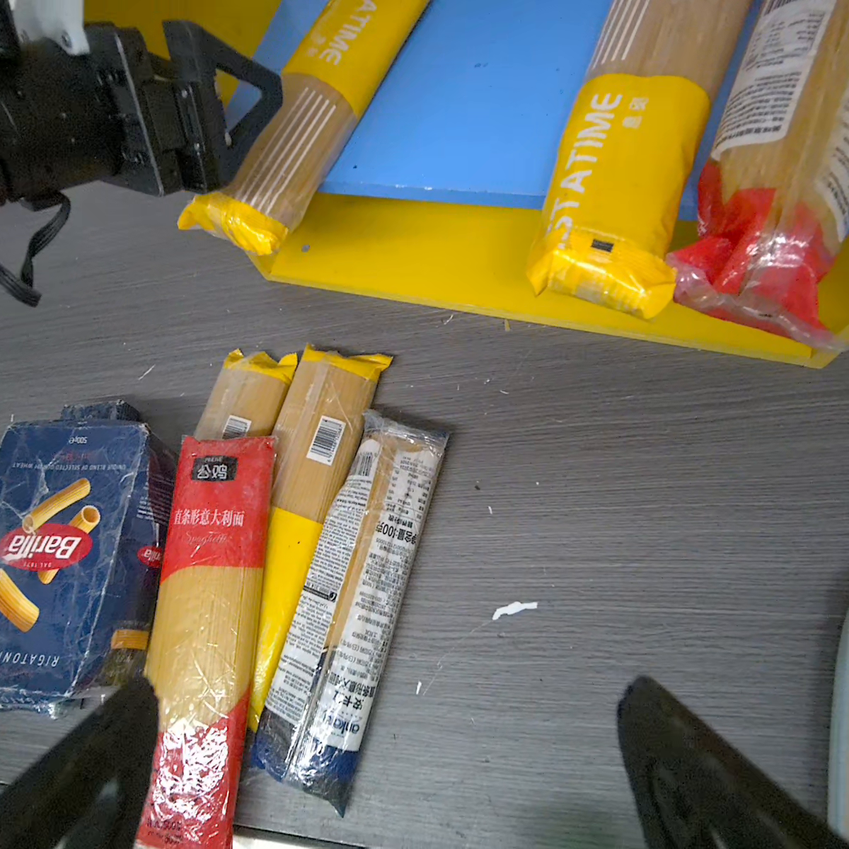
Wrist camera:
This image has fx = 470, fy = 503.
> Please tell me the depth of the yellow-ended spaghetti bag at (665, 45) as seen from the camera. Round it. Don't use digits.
eleven inches
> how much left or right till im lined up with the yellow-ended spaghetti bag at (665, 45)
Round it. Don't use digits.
six inches right
